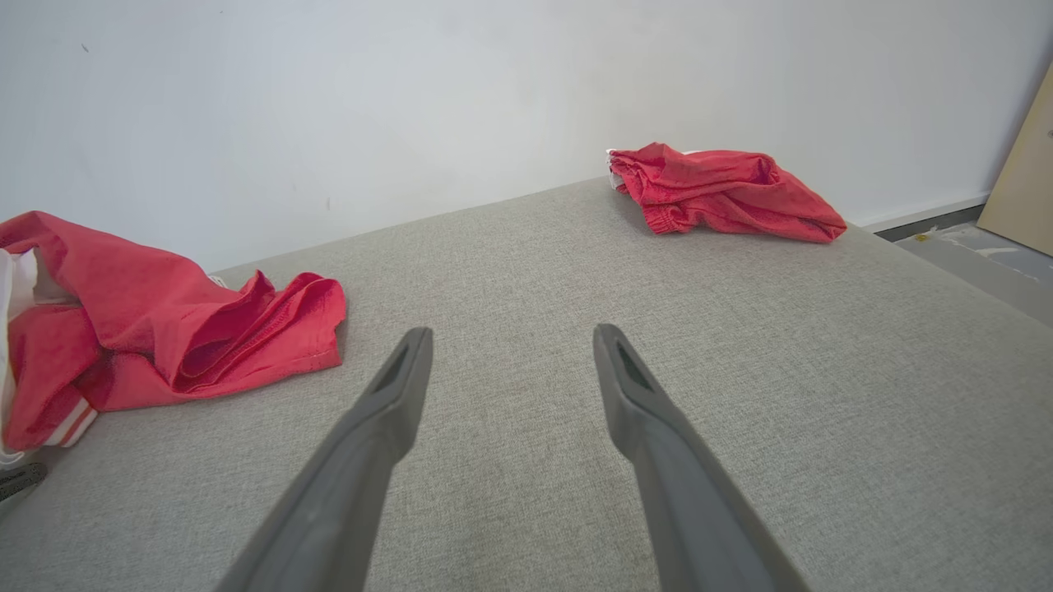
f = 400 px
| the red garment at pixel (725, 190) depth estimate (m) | 0.291 |
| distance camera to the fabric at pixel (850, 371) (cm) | 19.9 |
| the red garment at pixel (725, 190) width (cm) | 6.0 |
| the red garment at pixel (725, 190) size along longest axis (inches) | 5.7 |
